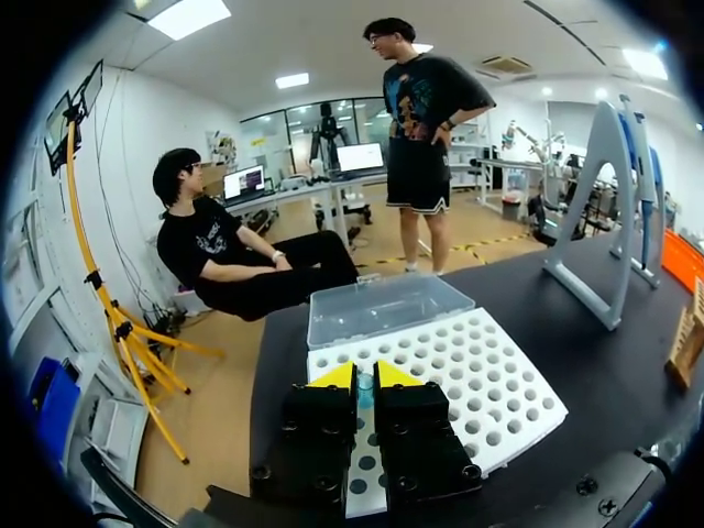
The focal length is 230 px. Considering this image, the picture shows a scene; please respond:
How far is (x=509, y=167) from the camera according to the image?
2.383 meters

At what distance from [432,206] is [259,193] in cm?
119.1

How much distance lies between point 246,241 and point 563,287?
1.124 meters

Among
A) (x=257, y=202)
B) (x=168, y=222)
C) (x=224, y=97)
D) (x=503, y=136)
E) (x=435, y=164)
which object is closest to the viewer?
(x=168, y=222)

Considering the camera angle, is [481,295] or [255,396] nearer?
[255,396]

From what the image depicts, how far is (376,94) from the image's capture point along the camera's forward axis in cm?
434.7

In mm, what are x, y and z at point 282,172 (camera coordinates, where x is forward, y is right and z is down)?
(5006, -1956, -2485)

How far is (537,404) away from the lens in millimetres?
86

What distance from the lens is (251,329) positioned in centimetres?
142.0

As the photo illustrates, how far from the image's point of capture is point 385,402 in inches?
2.98

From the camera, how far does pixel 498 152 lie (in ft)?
13.282

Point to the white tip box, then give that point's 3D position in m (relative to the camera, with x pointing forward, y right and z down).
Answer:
(474, 380), at (0.111, 0.062, 0.059)

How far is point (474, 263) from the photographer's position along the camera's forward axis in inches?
71.35

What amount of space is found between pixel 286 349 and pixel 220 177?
11.519 feet

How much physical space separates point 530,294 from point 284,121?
5.908 meters

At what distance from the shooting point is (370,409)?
0.097 m

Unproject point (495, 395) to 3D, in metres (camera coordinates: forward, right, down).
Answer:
(0.102, 0.073, 0.066)

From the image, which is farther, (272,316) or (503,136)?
(503,136)
